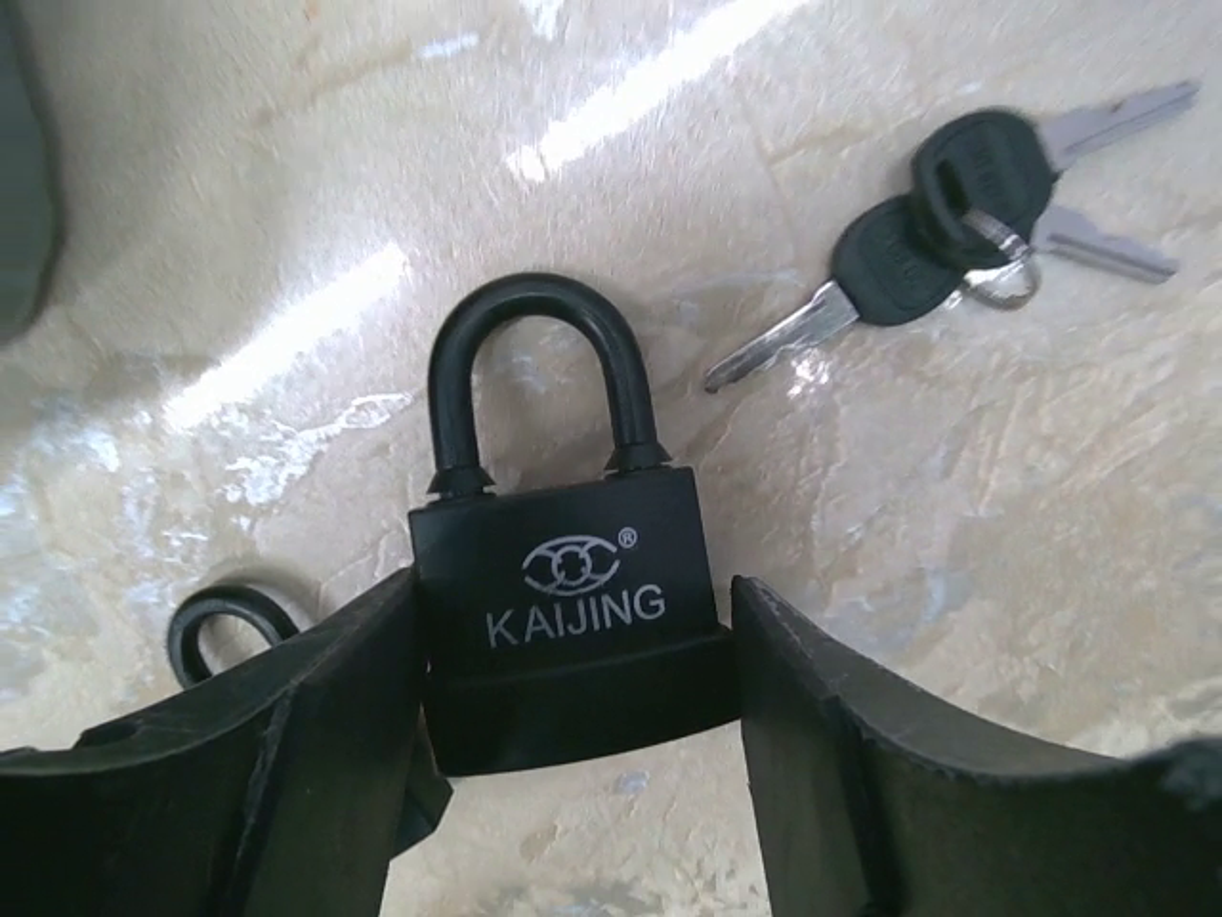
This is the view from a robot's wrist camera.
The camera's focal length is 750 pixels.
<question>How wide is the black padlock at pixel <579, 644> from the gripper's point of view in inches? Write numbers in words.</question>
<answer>Two inches.</answer>
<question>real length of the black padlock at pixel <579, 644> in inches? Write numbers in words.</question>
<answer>Three inches.</answer>
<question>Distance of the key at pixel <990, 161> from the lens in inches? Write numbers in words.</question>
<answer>Five inches.</answer>
